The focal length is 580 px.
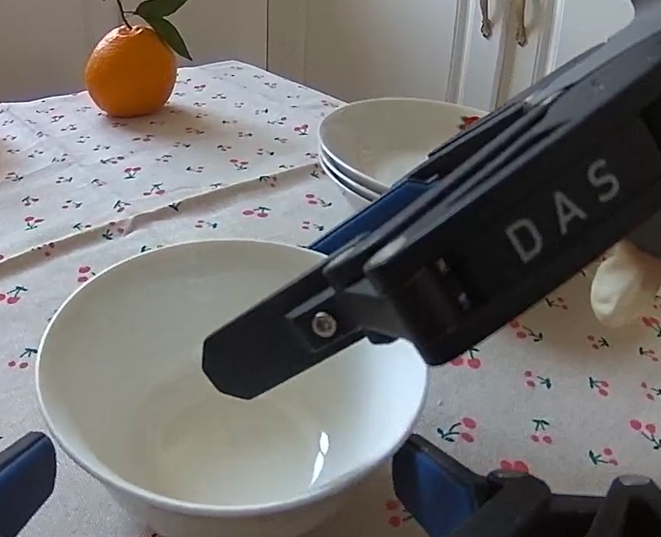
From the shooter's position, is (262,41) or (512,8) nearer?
(512,8)

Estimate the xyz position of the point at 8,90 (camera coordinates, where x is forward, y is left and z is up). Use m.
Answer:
(0.959, 0.610, 0.361)

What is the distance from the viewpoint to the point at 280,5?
1.25 m

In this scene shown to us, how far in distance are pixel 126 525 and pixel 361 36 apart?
3.629ft

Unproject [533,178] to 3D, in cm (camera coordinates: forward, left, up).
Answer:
(8.4, -3.1, 1.4)

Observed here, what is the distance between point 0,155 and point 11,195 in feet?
0.26

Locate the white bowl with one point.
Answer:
[231, 396]

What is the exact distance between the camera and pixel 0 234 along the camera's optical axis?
29.5cm

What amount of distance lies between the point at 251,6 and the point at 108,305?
1.25 meters

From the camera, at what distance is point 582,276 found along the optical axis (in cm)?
32.0

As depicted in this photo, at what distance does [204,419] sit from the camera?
0.18m

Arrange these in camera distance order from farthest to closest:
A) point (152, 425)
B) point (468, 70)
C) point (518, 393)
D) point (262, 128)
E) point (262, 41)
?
point (262, 41) → point (468, 70) → point (262, 128) → point (518, 393) → point (152, 425)

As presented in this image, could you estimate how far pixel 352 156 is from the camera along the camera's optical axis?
0.37 m

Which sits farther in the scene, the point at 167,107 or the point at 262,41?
the point at 262,41

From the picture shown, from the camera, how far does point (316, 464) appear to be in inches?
6.73

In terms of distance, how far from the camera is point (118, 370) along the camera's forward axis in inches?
6.58

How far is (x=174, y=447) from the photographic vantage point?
6.71 inches

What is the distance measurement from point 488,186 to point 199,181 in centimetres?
30.7
